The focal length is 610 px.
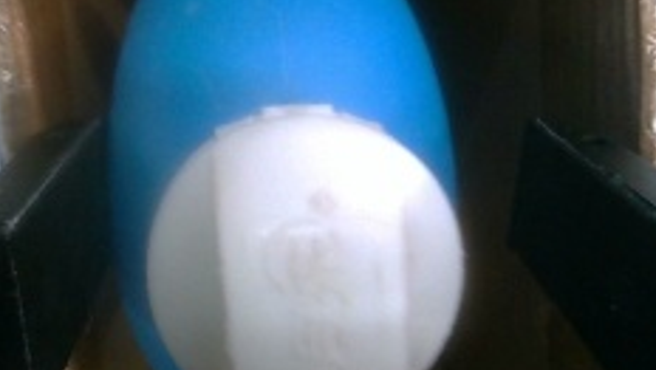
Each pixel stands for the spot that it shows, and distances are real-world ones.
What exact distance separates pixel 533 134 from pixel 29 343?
0.072m

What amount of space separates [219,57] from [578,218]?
0.051 metres

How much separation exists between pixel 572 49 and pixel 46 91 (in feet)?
0.284

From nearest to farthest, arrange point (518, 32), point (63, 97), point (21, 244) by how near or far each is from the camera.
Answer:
point (21, 244), point (63, 97), point (518, 32)

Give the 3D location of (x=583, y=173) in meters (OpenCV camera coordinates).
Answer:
(0.032, -0.002, 0.082)

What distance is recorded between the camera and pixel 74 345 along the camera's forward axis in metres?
0.078

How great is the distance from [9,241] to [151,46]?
0.114 feet

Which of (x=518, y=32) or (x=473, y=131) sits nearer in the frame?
(x=518, y=32)

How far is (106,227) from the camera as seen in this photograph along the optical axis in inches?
3.45

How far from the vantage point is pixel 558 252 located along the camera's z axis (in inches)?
3.55

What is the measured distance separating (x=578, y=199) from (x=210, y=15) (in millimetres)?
54

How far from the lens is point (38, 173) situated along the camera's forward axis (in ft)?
0.229

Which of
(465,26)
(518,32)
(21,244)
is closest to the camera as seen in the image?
(21,244)

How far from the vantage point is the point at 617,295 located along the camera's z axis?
80mm

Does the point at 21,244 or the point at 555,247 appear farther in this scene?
the point at 555,247

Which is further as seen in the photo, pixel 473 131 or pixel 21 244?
pixel 473 131

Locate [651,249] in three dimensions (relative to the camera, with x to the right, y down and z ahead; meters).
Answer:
(0.035, 0.007, 0.073)

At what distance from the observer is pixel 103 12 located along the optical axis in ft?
0.426

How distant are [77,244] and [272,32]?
0.124 feet

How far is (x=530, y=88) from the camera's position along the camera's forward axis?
0.124 m

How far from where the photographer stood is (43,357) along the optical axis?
69 mm

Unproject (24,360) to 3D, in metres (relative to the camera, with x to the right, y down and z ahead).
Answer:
(-0.034, 0.019, 0.066)

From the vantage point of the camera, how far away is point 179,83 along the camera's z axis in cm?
7.9
